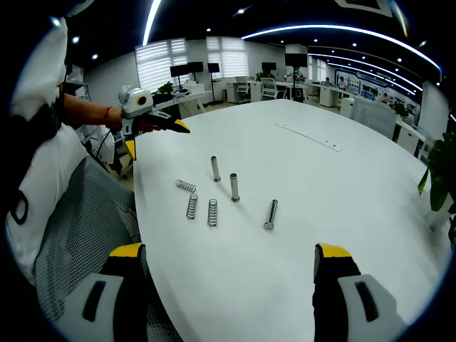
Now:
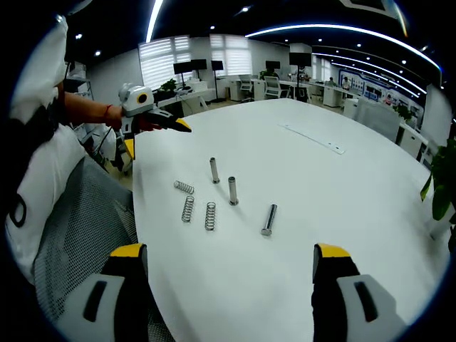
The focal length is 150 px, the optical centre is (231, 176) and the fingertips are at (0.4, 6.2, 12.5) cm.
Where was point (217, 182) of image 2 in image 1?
[218, 180]
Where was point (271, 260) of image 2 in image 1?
[273, 255]
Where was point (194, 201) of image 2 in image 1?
[197, 198]
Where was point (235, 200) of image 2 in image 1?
[237, 197]
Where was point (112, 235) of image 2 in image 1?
[114, 235]
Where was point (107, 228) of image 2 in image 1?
[108, 228]
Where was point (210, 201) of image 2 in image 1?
[212, 198]
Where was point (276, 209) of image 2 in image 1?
[277, 204]
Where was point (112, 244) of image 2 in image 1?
[114, 244]
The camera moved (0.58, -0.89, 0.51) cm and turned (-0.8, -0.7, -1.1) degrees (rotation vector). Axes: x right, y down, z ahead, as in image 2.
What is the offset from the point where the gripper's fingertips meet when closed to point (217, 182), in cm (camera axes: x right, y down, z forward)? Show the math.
Match in image 1: (218, 180)
Lens distortion: small
Corrected for the turn = (218, 180) rotated by (0.8, 0.7, 1.1) degrees = (220, 178)
Shift in y = 178 - 182 = -4 px, too small to triangulate
Depth by eye ≈ 32.7 cm
Right of the camera ≈ -2.9 cm
Down from the camera ≈ 1.4 cm
From the fingertips = (right, down, depth) - fingertips = (-2.9, 1.4, 32.7) - (0.4, 6.2, 12.5) = (-3.3, -4.8, 20.2) cm
Is that point where the fingertips would close? no
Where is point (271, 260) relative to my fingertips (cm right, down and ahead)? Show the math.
Match in image 1: (273, 255)
Lens distortion: too large to triangulate
Depth by eye ≈ 18.5 cm
Right of the camera ≈ 5.7 cm
Down from the camera ≈ 12.0 cm
From the fingertips = (right, down, depth) - fingertips = (5.7, 12.0, 18.5) - (0.4, 6.2, 12.5) = (5.3, 5.8, 6.0) cm
Is that point where the fingertips would close? no
